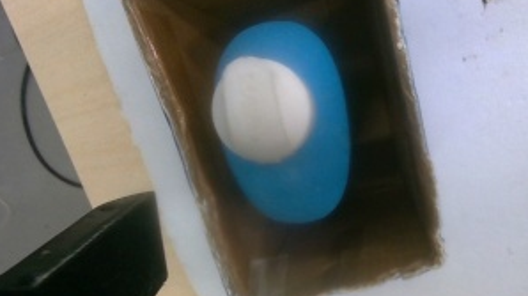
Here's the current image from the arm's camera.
the blue bottle overall length: 8.1 centimeters
Euclidean the white cap near [263, 110]–the blue bottle near [314, 169]: 3.8 centimeters
greater camera distance (the white cap, the blue bottle): The blue bottle
